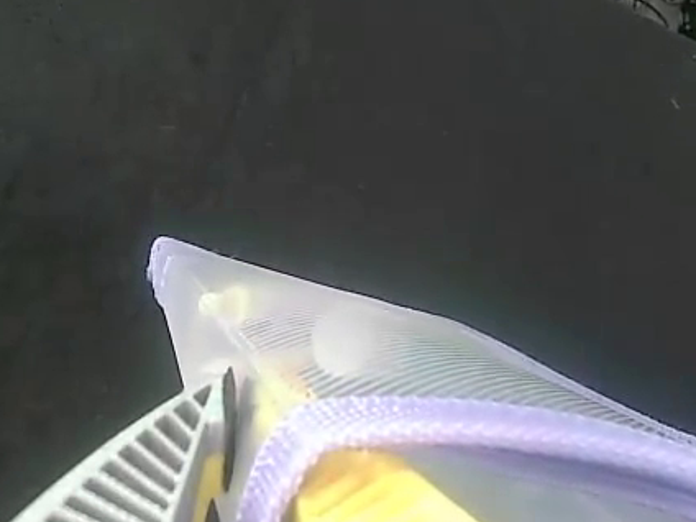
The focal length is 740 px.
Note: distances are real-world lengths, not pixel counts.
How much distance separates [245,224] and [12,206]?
3.63 inches

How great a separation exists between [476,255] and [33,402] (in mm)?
190

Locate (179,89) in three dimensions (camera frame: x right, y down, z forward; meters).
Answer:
(-0.072, -0.074, 0.320)

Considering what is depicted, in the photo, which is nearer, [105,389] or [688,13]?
[105,389]

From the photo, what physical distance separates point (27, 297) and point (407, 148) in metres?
0.171

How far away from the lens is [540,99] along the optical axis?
35.8 centimetres

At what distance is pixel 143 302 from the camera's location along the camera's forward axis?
0.959 feet

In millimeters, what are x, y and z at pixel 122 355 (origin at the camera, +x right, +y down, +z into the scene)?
(-87, 37, 285)

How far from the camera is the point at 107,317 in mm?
287

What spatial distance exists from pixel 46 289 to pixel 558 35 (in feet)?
0.863

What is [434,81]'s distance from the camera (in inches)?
13.68

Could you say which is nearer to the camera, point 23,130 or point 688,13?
point 23,130

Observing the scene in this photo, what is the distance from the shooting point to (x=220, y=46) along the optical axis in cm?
32.9

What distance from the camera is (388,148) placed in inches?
13.11

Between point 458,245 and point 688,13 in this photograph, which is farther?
point 688,13

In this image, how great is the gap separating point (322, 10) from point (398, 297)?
0.138 m

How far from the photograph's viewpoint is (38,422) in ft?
0.892

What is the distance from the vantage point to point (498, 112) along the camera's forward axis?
35.0cm

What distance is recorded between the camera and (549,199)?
34.4 cm

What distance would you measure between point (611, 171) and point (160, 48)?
0.213 metres

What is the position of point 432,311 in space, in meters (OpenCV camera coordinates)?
(0.036, 0.021, 0.318)
